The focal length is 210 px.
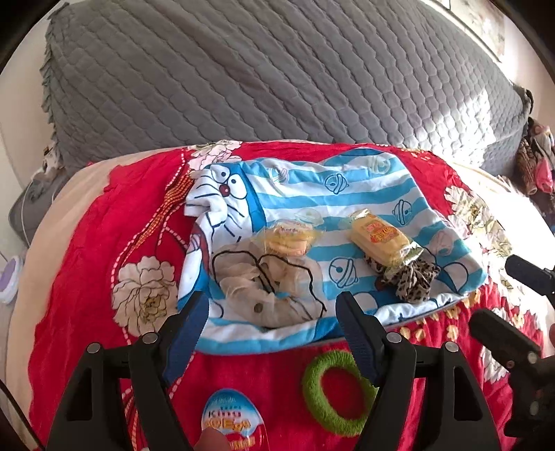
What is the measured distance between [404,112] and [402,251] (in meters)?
0.511

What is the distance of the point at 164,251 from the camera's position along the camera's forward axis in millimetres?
233

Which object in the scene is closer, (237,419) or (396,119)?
(237,419)

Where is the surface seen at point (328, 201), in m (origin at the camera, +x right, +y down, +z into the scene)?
(0.077, -0.052, 0.298)

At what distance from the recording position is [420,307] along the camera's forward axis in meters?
0.161

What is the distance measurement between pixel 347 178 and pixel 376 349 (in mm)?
259

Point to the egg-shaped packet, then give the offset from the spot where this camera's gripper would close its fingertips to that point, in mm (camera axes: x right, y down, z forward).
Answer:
(227,418), offset (-34, 99, -17)

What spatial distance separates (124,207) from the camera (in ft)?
0.890

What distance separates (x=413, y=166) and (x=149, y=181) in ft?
1.679

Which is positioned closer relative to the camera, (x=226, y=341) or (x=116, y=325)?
(x=226, y=341)

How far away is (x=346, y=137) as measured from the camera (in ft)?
1.606

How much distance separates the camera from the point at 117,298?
18.6cm

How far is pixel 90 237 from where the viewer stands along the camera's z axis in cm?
22.3

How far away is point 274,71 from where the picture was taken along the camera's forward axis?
36.8 centimetres

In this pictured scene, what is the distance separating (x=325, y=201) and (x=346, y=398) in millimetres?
248

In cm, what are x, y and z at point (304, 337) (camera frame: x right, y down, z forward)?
(2.3, 7.6, 14.9)

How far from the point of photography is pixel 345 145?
0.427 metres

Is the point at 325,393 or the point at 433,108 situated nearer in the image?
the point at 325,393
